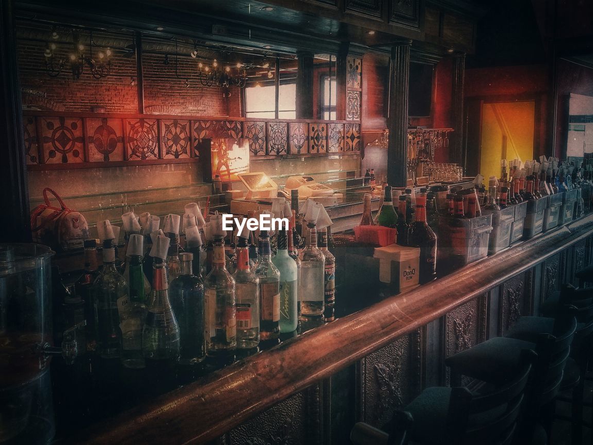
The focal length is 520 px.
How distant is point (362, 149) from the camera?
277 inches

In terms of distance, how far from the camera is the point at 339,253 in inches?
78.3

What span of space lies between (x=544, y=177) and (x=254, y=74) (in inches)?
357

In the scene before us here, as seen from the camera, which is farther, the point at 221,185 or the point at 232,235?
the point at 221,185

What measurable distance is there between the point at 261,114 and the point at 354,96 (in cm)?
534

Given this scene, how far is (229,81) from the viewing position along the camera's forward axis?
31.3ft

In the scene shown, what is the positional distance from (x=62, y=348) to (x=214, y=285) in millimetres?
399

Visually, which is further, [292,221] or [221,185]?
[221,185]

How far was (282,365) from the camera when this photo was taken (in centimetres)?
131

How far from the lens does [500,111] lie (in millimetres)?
8284

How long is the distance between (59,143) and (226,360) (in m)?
3.29

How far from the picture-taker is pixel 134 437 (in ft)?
3.27

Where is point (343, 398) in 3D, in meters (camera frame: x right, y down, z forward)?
(0.16, 0.58, 1.73)

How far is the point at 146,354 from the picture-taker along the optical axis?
4.22 ft

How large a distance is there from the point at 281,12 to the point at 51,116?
212cm

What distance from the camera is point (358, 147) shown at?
6.98 m

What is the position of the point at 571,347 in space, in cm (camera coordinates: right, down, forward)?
(127, 58, 240)

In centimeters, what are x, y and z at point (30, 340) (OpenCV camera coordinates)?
(-55, 24, 108)

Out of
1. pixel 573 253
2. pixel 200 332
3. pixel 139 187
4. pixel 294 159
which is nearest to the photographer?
pixel 200 332

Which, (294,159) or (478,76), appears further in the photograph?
(478,76)

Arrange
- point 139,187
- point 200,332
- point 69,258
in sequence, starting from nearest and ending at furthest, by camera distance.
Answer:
point 200,332 < point 69,258 < point 139,187

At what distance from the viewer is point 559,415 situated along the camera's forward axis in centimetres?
252

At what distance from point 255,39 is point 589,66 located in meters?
7.01
